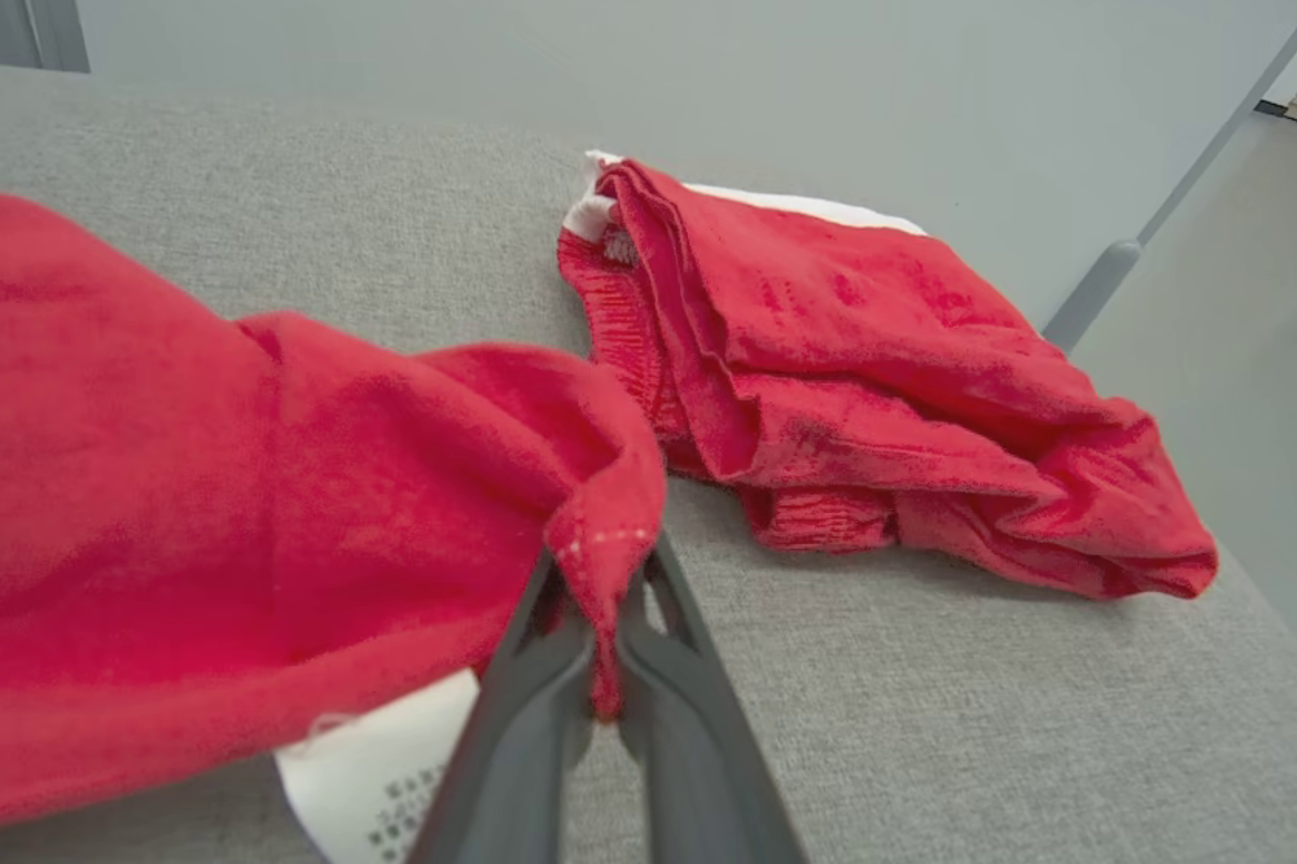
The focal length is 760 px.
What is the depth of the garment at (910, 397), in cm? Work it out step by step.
Actual size ≈ 14.5 cm
Edges: (590, 329), (1162, 451)
Size in the image = √((1162 − 590)² + (451 − 329)²) = 585 px
Depth = focal length × actual size ÷ size in the image = 760 × 14.5 ÷ 585 = 18.8 cm
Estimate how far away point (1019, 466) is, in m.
0.167
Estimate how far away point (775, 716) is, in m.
0.161
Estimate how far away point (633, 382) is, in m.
0.183
